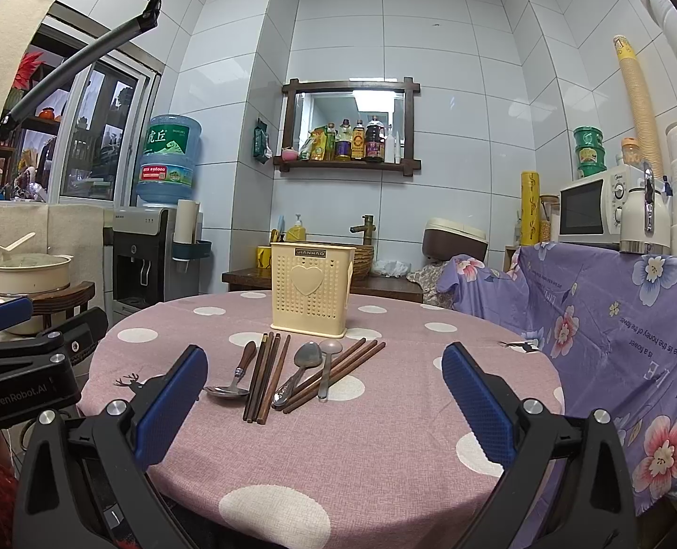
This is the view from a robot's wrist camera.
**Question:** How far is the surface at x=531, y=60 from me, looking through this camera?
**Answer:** Depth: 40.3 in.

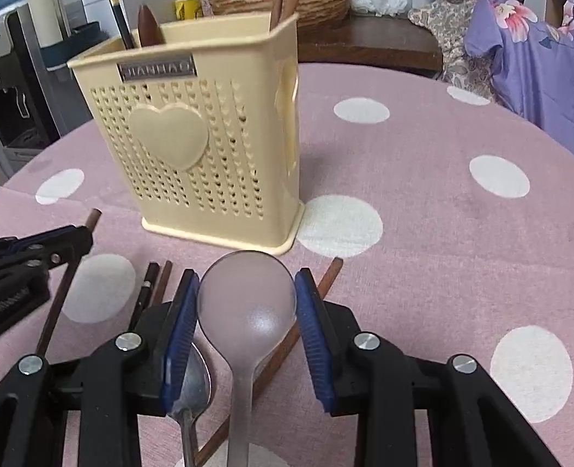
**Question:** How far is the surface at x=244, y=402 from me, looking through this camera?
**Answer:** Depth: 4.3 in.

